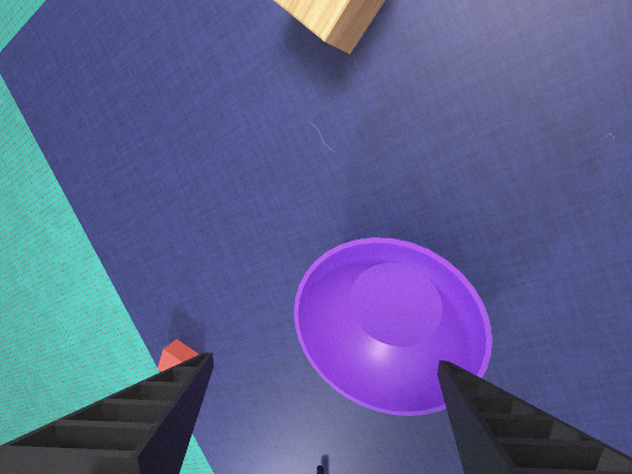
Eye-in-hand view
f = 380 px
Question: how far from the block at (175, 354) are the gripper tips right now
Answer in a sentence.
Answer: From the fingertips, the distance to the block at (175, 354) comes to 245 mm.

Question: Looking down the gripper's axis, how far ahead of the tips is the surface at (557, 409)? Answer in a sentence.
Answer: The surface at (557, 409) lies ahead of the gripper tips, along the gripper axis, by 82 mm.

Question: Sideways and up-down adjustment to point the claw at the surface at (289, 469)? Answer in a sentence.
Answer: Centering the claw on the surface at (289, 469) means moving it 33 mm to the left and 229 mm down.

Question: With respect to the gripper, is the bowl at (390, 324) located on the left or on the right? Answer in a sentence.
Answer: Compared with the jaws, the bowl is off to the right.

